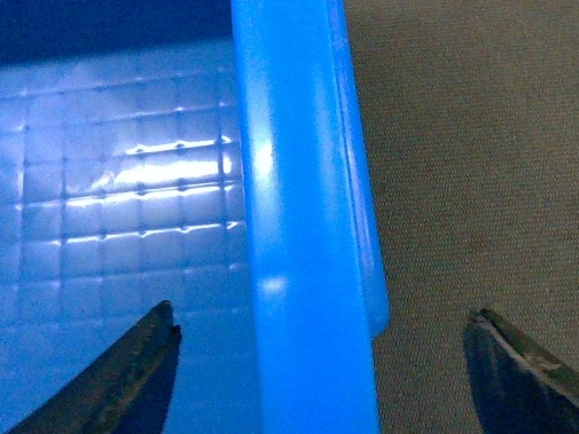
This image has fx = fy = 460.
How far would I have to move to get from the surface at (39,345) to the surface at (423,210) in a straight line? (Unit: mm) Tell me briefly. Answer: Somewhere around 198 mm.
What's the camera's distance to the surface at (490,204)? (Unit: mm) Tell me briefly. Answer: About 229 mm from the camera.
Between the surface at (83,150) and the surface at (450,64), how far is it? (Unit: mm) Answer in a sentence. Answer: It's about 202 mm.
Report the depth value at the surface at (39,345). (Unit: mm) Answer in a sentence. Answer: I'd say 218 mm.
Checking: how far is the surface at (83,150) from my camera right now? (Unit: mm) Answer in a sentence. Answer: That's 238 mm.
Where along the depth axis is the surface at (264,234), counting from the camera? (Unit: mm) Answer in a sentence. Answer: Its depth is about 72 mm.
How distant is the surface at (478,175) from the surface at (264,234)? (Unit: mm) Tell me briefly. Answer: 191 mm or so.
